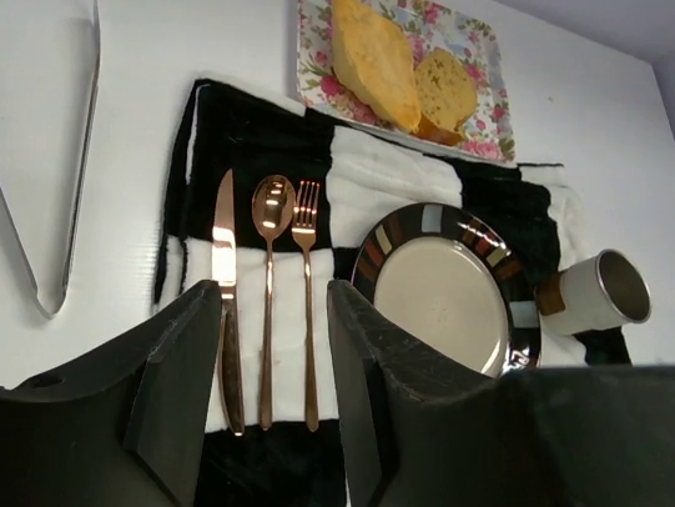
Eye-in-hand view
Pretend the robot grabs the cup and brings it to the bread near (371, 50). Does the gripper carry it left or right in the frame?
Answer: left
Which vertical direction in the image is the cup from the bread? Answer up or down.
Answer: down
Does moving the gripper forward 200mm result in the fingertips stopping short of the cup?
Answer: no
